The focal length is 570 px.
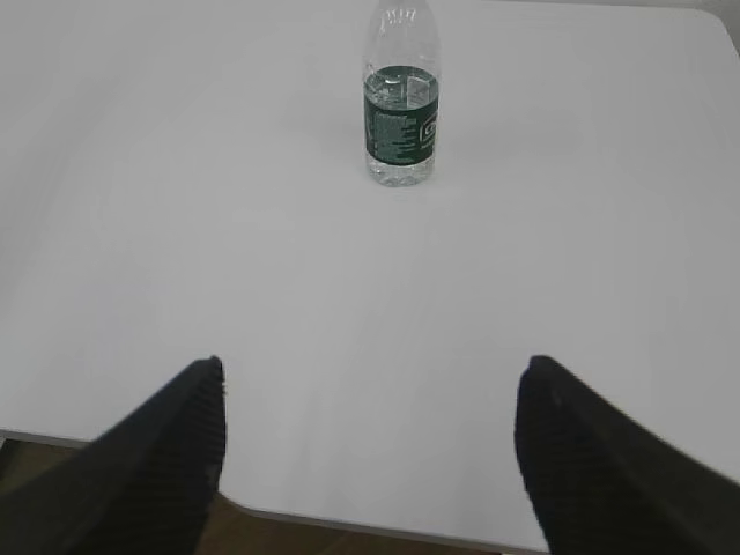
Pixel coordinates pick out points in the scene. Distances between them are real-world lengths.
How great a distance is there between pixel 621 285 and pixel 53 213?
445 millimetres

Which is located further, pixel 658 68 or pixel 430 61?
pixel 658 68

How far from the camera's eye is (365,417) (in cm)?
35.1

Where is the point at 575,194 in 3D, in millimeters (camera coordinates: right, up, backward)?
(165, 51, -466)

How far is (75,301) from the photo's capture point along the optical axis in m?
0.412

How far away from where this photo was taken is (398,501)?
32.1cm

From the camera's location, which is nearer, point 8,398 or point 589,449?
point 589,449

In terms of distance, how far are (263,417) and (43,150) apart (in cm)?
34.0

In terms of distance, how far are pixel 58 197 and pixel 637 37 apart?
1.931ft

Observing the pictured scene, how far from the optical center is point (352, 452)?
33.8 cm

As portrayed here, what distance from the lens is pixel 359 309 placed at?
402 mm

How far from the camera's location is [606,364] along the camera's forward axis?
369 millimetres

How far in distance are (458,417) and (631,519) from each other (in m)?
0.283

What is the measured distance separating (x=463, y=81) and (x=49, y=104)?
40.6 centimetres

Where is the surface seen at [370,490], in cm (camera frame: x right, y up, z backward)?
(-0.1, -13.3, -32.5)

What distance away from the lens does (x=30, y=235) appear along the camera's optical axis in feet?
1.484

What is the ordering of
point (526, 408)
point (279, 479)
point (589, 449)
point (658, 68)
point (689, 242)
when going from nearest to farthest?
1. point (589, 449)
2. point (526, 408)
3. point (279, 479)
4. point (689, 242)
5. point (658, 68)

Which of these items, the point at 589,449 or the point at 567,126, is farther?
the point at 567,126

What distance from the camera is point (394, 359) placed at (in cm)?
37.6

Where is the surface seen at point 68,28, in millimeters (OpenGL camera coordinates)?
(-342, 258, -644)

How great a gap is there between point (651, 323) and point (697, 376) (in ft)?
0.142

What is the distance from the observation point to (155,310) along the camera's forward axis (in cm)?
40.5

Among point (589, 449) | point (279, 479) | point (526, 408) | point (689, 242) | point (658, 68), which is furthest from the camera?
point (658, 68)
